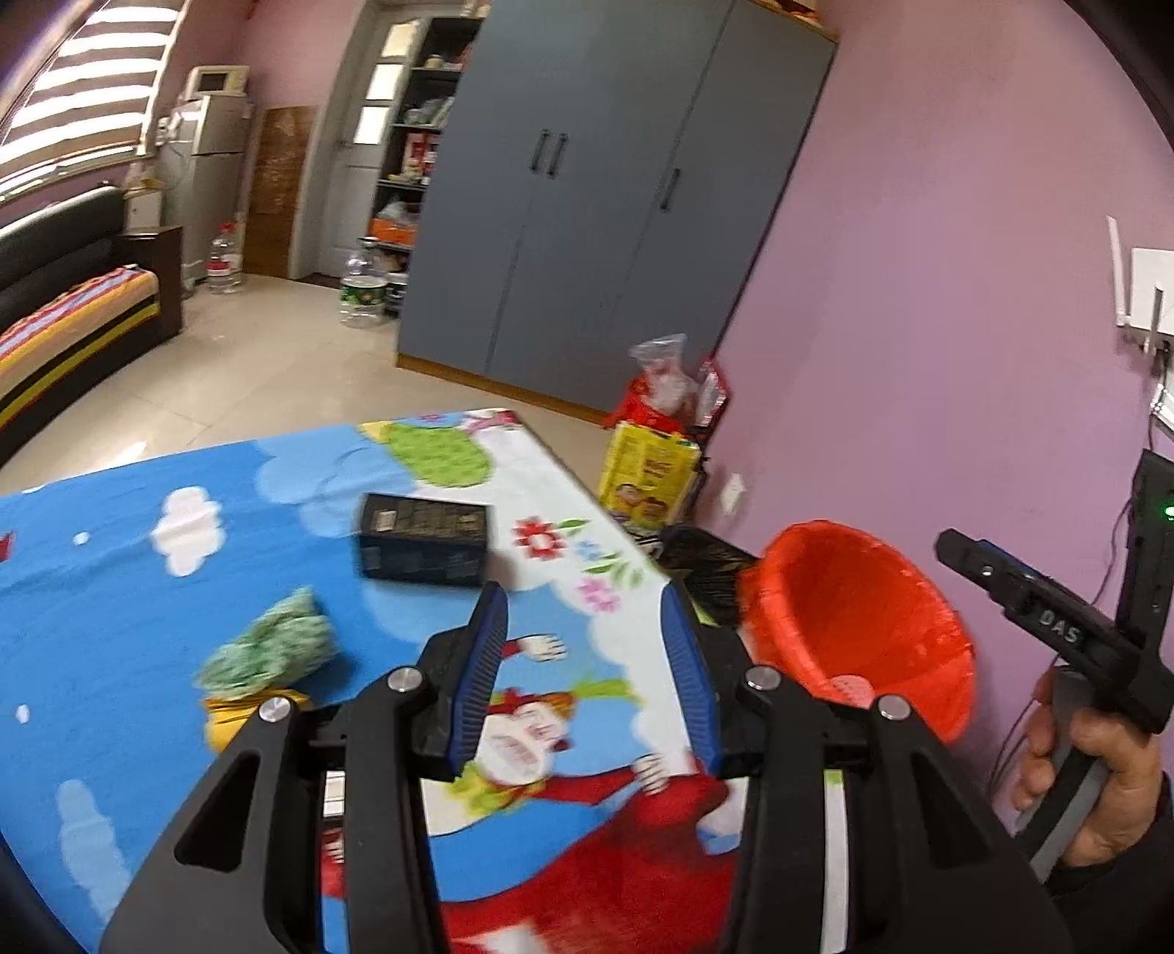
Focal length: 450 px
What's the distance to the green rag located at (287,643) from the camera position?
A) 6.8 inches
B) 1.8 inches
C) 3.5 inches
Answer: A) 6.8 inches
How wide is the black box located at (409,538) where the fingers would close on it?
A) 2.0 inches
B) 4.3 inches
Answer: A) 2.0 inches
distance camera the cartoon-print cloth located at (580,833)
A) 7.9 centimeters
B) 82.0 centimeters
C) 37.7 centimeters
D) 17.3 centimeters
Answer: D) 17.3 centimeters
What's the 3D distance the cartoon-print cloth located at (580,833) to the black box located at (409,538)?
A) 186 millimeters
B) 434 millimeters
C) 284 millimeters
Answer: A) 186 millimeters
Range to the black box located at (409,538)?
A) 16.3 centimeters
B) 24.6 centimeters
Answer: B) 24.6 centimeters
